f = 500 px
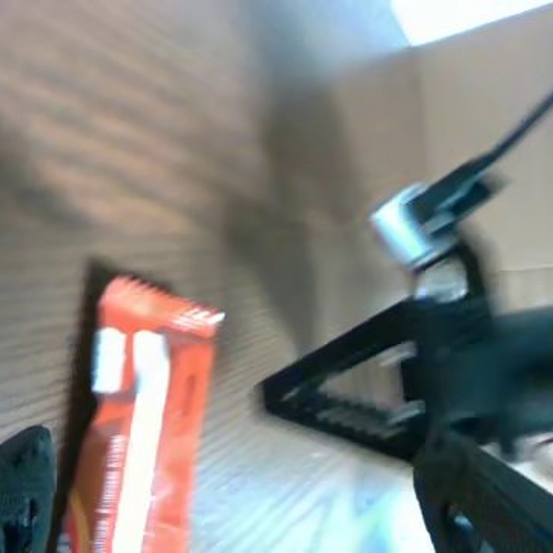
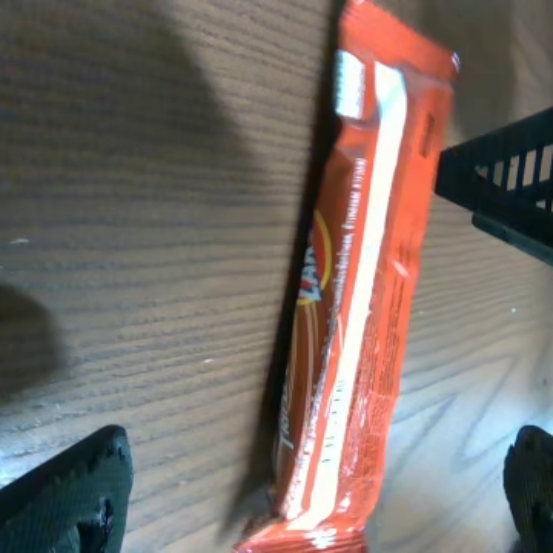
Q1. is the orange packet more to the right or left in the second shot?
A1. Right

